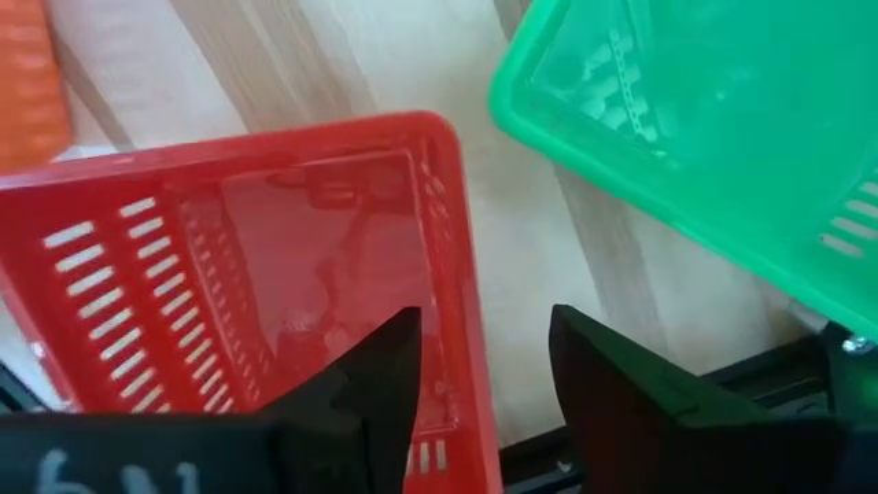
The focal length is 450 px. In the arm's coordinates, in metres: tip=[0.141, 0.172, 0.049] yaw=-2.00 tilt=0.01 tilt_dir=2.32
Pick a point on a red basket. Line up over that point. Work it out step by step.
Red basket: at (209, 260)
Where the gripper would land: (483, 324)
Gap right in the image ~ -0.096 m
Gap up in the image ~ -0.006 m (as if seen from straight overhead; perspective puts the point's pixel above the landing spot)
Image right, in the arm's axes = (cos(yaw), sin(yaw)) = (cos(-2.00), sin(-2.00)) = (-0.416, -0.909)
Image up, in the arm's axes = (-sin(yaw), cos(yaw)) = (0.909, -0.416)
Move = gap right * image right + gap up * image up = -0.096 * (-0.416, -0.909) + (-0.006) * (0.909, -0.416) = (0.034, 0.090) m
Goal = tip + move = (0.141, 0.172) + (0.034, 0.090) = (0.175, 0.262) m
Length of the move = sqrt(0.034**2 + 0.090**2) = 0.096 m
Lined up already (within 0.02 m)? 0.096 >= 0.02, so no
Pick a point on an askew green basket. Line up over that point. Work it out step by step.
Askew green basket: at (700, 102)
Where the gripper would land: (483, 324)
Gap right in the image ~ 0.081 m
Gap up in the image ~ 0.049 m
Image right, in the arm's axes = (cos(yaw), sin(yaw)) = (cos(-2.00), sin(-2.00)) = (-0.416, -0.909)
Image up, in the arm's axes = (-sin(yaw), cos(yaw)) = (0.909, -0.416)
Move = gap right * image right + gap up * image up = 0.081 * (-0.416, -0.909) + 0.049 * (0.909, -0.416) = (0.011, -0.094) m
Goal = tip + move = (0.141, 0.172) + (0.011, -0.094) = (0.152, 0.078) m
Length of the move = sqrt(0.011**2 + (-0.094)**2) = 0.095 m
Lined up already (within 0.02 m)? 0.095 >= 0.02, so no
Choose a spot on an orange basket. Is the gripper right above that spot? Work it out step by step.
Orange basket: at (34, 124)
Where the gripper would land: (483, 324)
Gap right in the image ~ -0.153 m
Gap up in the image ~ 0.042 m
Image right, in the arm's axes = (cos(yaw), sin(yaw)) = (cos(-2.00), sin(-2.00)) = (-0.416, -0.909)
Image up, in the arm's axes = (-sin(yaw), cos(yaw)) = (0.909, -0.416)
Move = gap right * image right + gap up * image up = -0.153 * (-0.416, -0.909) + 0.042 * (0.909, -0.416) = (0.102, 0.122) m
Goal = tip + move = (0.141, 0.172) + (0.102, 0.122) = (0.243, 0.294) m
Length of the move = sqrt(0.102**2 + 0.122**2) = 0.159 m
Lined up (within 0.02 m)? 0.159 >= 0.02, so no
